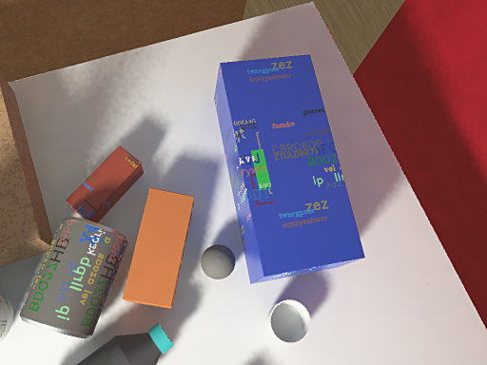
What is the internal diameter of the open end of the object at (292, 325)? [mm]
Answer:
44 mm
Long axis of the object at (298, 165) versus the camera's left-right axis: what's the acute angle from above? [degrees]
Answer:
79°
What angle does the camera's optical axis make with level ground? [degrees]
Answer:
70°
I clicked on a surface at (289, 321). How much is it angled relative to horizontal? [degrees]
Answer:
0°
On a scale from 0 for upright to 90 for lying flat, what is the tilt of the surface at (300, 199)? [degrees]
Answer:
90°
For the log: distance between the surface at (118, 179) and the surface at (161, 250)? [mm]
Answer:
96 mm
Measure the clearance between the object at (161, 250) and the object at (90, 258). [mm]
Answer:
9 mm
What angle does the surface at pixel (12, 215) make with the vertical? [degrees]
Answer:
90°
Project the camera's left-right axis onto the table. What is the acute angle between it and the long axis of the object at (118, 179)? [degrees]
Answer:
53°
